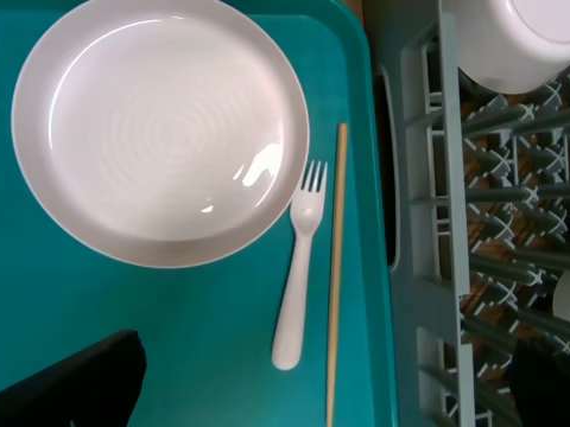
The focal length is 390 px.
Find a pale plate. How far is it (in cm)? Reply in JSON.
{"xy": [159, 122], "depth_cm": 27.0}
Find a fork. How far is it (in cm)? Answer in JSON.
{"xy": [308, 203], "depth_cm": 29.3}
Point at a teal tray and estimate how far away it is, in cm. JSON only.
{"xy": [40, 295], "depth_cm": 26.0}
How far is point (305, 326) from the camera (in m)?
0.301
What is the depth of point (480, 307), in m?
0.322
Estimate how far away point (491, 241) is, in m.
0.328
